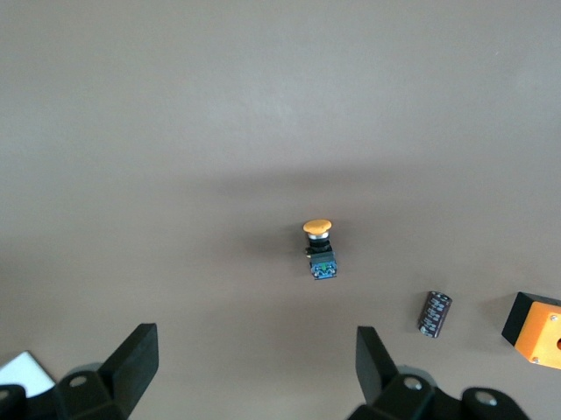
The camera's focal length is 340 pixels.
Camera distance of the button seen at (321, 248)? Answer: Roughly 18.5 inches.
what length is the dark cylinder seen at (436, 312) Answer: It's about 2.6 inches long.
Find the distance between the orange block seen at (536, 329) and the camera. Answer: Roughly 17.9 inches from the viewpoint.
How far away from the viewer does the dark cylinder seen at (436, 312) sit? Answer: Maybe 19.2 inches.
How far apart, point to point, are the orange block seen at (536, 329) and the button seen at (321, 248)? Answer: 12.2 inches
